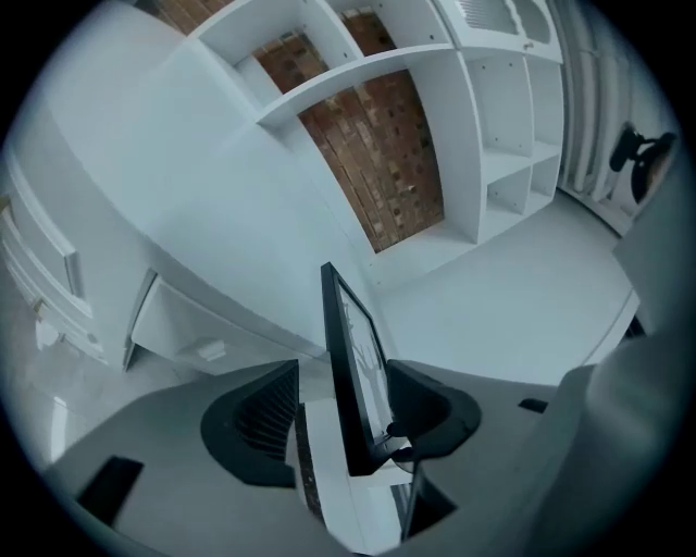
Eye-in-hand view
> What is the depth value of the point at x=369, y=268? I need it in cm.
83.3 centimetres
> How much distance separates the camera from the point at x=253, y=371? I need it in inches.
2.7 inches
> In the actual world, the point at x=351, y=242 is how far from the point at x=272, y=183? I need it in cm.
55.0 centimetres
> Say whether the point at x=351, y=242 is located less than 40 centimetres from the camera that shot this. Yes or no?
no
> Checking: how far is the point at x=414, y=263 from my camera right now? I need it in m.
0.723 metres
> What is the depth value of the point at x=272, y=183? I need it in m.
0.203 metres
